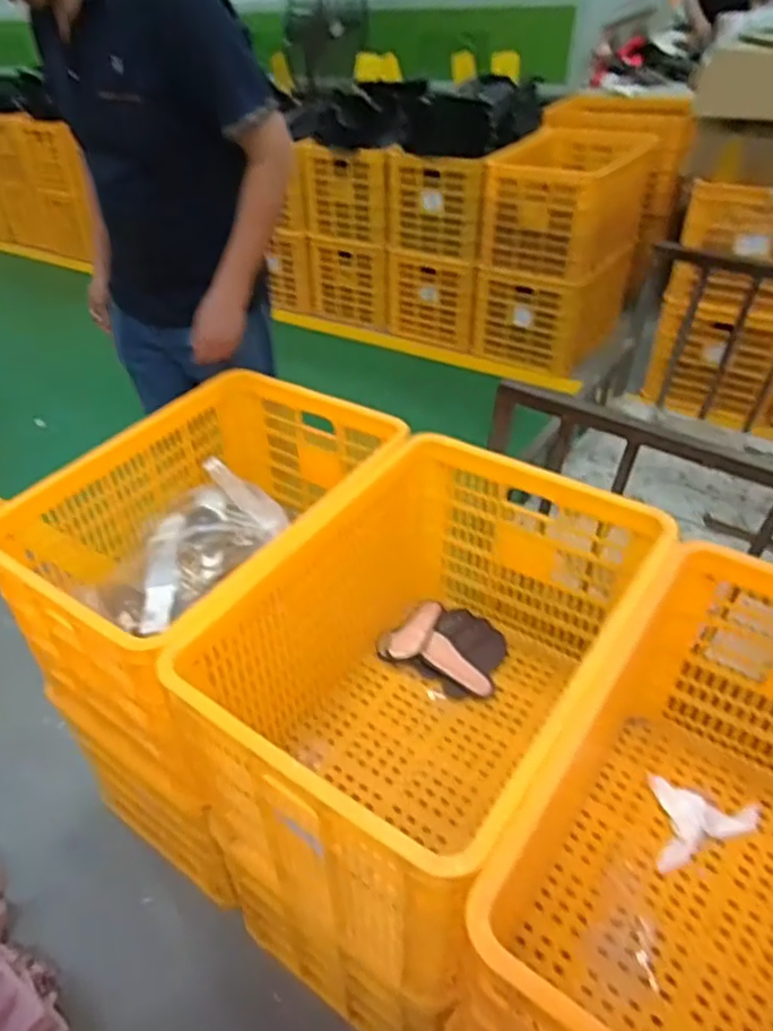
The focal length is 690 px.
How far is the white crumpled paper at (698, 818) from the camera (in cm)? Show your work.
Opposite edges: (661, 810), (761, 810)
Actual size ≈ 13.8 cm
Size in the image = 761 - 661 = 100 px
Depth = focal length * actual size / size in the image = 690 * 13.8 / 100 = 95.2 cm
